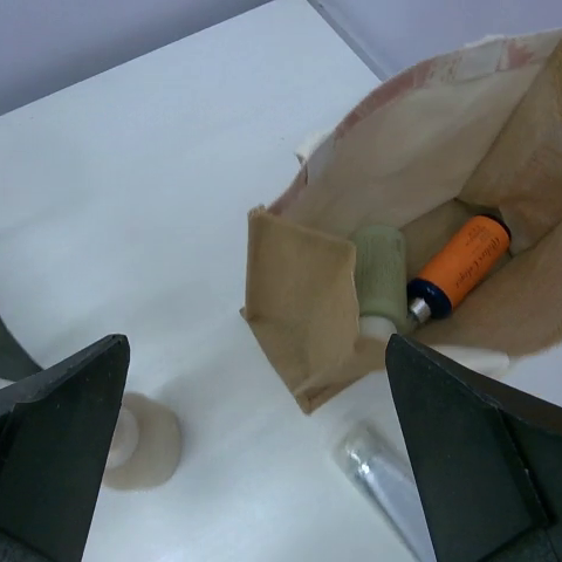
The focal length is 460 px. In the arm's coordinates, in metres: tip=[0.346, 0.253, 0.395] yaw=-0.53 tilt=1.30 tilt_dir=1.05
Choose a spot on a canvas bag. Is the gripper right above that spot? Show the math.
Canvas bag: pixel (484, 128)
Spot straight below the gripper: (263, 450)
Error right in the picture ≈ 0.233 m
Error up in the picture ≈ 0.303 m
Picture right, in the arm's axes = (cos(yaw), sin(yaw)) = (cos(-0.53), sin(-0.53)) = (0.863, -0.506)
Picture up, in the arm's axes = (-sin(yaw), cos(yaw)) = (0.506, 0.863)
Move = error right · picture right + error up · picture up = 0.233 · (0.863, -0.506) + 0.303 · (0.506, 0.863) = (0.354, 0.144) m
Target = tip + move = (0.346, 0.253) + (0.354, 0.144) = (0.700, 0.397) m
Distance to move = √(0.354² + 0.144²) = 0.382 m
Lined up (within 0.02 m)? 0.382 ≥ 0.02, so no
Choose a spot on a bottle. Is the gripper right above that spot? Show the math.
Bottle: pixel (460, 266)
Spot straight below the gripper: (263, 450)
Error right in the picture ≈ 0.218 m
Error up in the picture ≈ 0.183 m
Picture right, in the arm's axes = (cos(yaw), sin(yaw)) = (cos(-0.53), sin(-0.53)) = (0.863, -0.506)
Picture up, in the arm's axes = (-sin(yaw), cos(yaw)) = (0.506, 0.863)
Move = error right · picture right + error up · picture up = 0.218 · (0.863, -0.506) + 0.183 · (0.506, 0.863) = (0.281, 0.048) m
Target = tip + move = (0.346, 0.253) + (0.281, 0.048) = (0.627, 0.301) m
Distance to move = √(0.281² + 0.048²) = 0.285 m
Lined up (within 0.02 m)? 0.285 ≥ 0.02, so no
